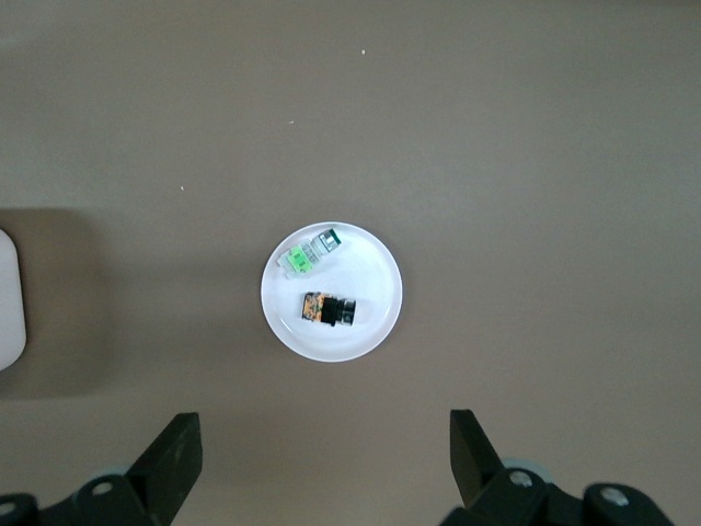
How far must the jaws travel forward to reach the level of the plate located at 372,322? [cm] 40.0 cm
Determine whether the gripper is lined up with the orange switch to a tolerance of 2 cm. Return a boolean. false
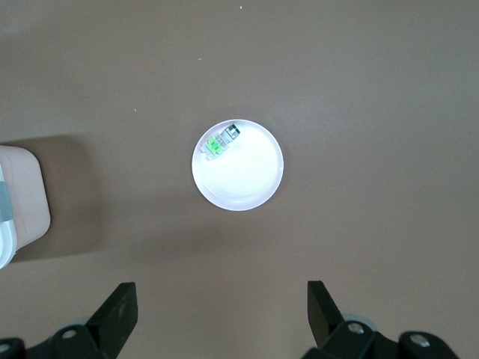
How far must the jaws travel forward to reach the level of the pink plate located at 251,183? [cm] 43.9 cm
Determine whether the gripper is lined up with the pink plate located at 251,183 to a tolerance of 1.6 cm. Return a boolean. false
